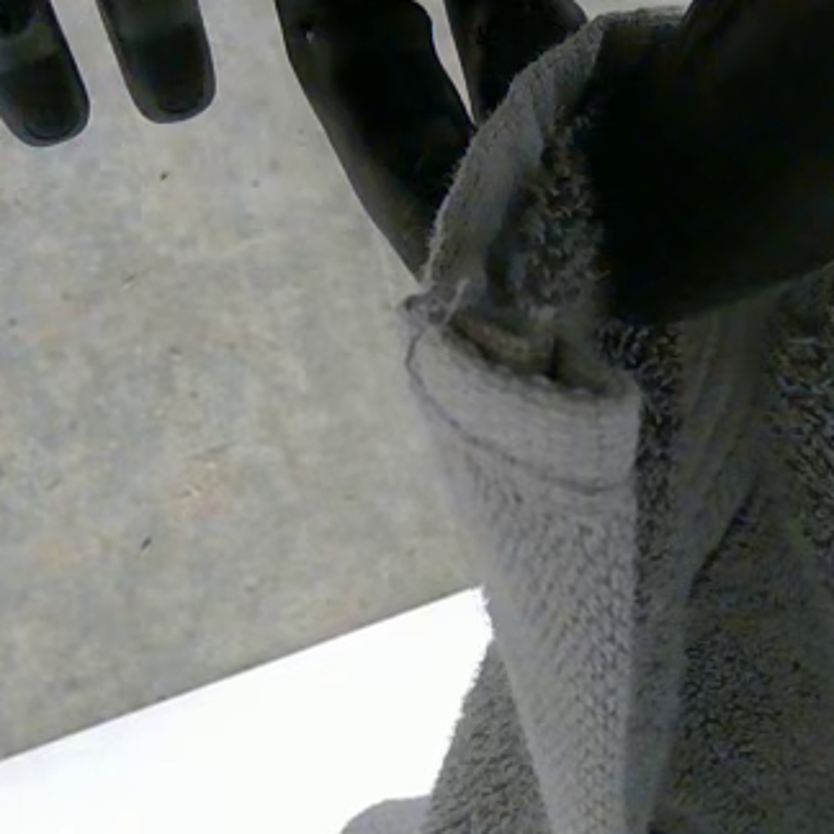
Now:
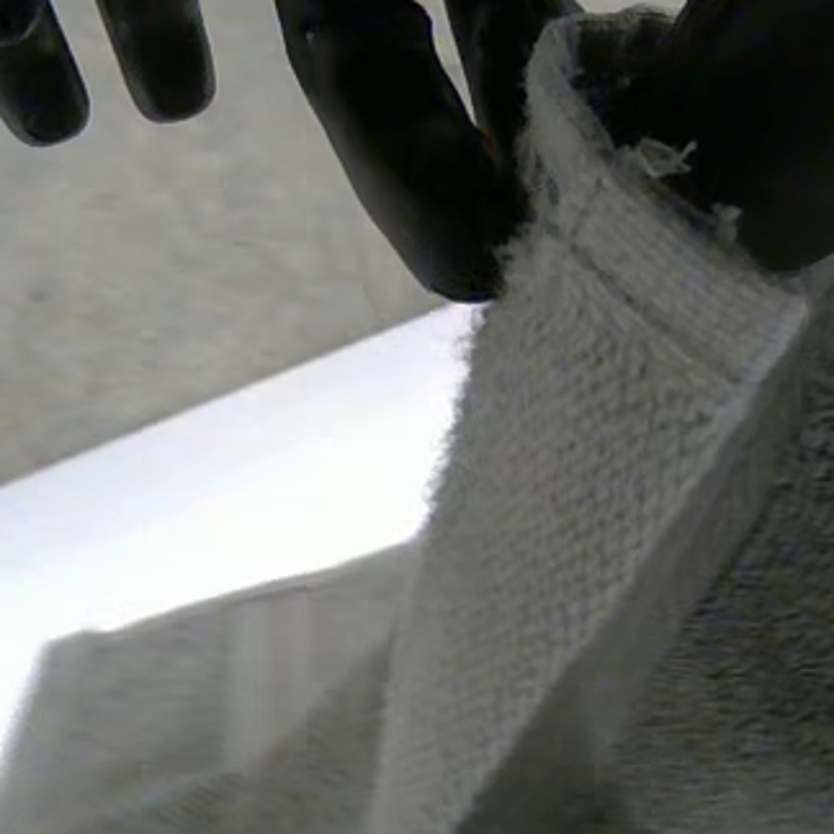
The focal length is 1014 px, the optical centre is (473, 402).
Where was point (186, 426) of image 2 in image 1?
[276, 676]
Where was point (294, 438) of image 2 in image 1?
[375, 706]
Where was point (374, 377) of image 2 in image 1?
[463, 639]
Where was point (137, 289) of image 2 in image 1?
[242, 537]
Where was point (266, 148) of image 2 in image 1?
[374, 404]
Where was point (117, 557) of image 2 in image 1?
[184, 831]
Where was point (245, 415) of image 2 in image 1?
[334, 671]
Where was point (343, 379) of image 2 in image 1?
[433, 639]
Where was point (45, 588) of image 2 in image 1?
out of view
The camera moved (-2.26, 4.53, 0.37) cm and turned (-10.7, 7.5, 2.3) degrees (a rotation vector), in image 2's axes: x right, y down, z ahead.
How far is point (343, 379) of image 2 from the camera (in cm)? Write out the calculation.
Match in image 1: (433, 639)
Lens distortion: small
Without the rotation = (433, 639) rotated by (10.7, -7.5, -2.3) degrees = (307, 451)
Parallax in y = 451 − 379 = 72 px
Pixels from centre = 451 − 402 = 49 px
Depth = (focal length × move down − pixels from centre × move ahead) / parallax = (1014 × 4.53 − 49 × 0.37) / 72 = (4593.42 − 18.13) / 72 = 4575.29 / 72 = 63.5 cm
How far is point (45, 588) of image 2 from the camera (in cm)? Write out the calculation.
Match in image 1: out of view, so can't triangulate
Estimated depth ≈ 45.8 cm
